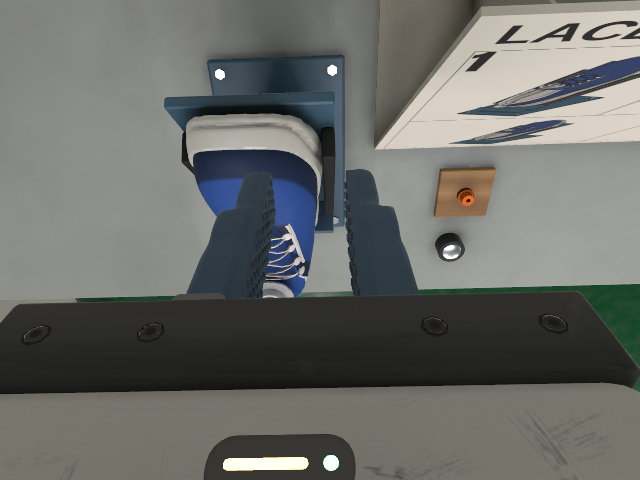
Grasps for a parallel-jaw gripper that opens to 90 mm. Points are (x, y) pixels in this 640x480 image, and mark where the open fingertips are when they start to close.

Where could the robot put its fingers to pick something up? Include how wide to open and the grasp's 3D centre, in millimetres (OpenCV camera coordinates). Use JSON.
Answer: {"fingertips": [[427, 253], [469, 236]], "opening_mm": 53, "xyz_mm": [159, 6, 501]}

